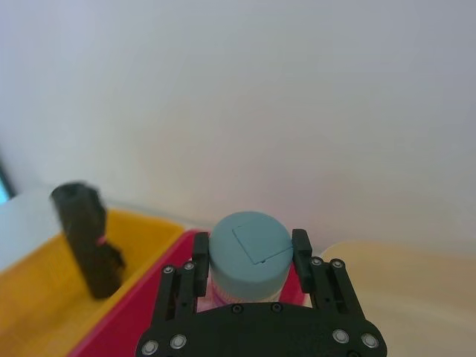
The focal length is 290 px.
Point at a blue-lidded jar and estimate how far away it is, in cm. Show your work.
Position in the image: (250, 243)
Edges: (210, 260), (292, 253)
Span in pixels = √((292 - 210)² + (260 - 253)²) = 82 px
Physical span ≈ 4.5 cm
Depth = focal length × physical span / span in pixels = 290 × 4.5 / 82 = 15.9 cm
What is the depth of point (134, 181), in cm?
56.6
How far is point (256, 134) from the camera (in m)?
0.40
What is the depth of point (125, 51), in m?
0.43
